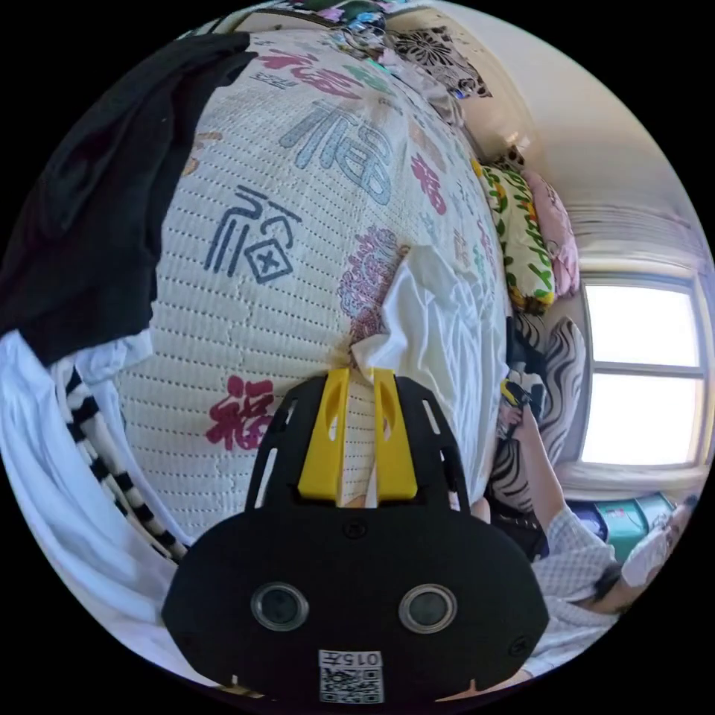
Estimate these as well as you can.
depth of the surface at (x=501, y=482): 70.8 cm.
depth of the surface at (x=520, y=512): 66.1 cm.
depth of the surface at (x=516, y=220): 79.9 cm.
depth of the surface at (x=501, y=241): 86.2 cm.
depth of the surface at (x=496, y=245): 77.7 cm.
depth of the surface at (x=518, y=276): 84.3 cm.
